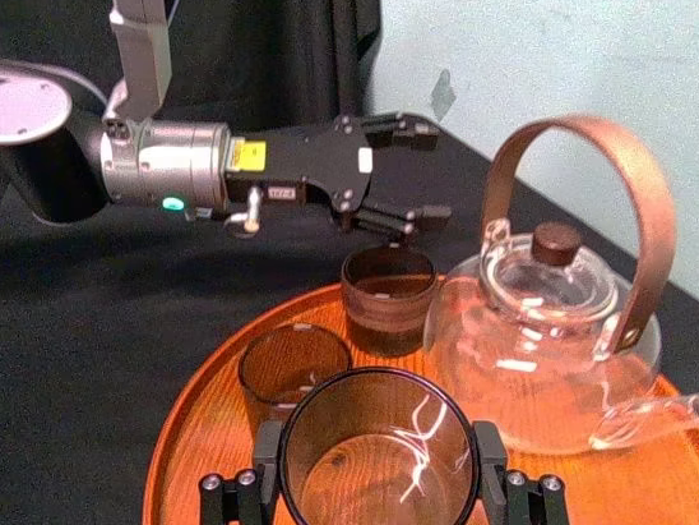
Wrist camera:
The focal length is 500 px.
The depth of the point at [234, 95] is 99.3 cm.
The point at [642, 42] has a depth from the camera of 43.6 cm.
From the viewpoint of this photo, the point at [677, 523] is 25.8 cm away.
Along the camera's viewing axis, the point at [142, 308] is 43.8 cm out.
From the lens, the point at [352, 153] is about 35.6 cm away.
